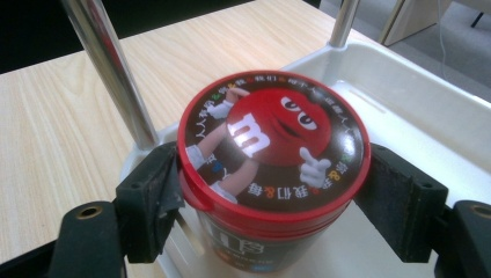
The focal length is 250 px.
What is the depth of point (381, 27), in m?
1.611
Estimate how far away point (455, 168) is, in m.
0.173
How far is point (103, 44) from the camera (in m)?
0.089
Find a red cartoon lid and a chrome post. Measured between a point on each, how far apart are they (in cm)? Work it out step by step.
Red cartoon lid: at (272, 139), depth ~ 8.1 cm
Chrome post: at (110, 75), depth ~ 9.9 cm
Difference in the image plane ~ 6.7 cm
Depth difference = 9.9 - 8.1 = 1.8 cm
Distance = sqrt(difference in the image plane**2 + depth difference**2) = sqrt(6.7**2 + 1.8**2) = 6.9 cm
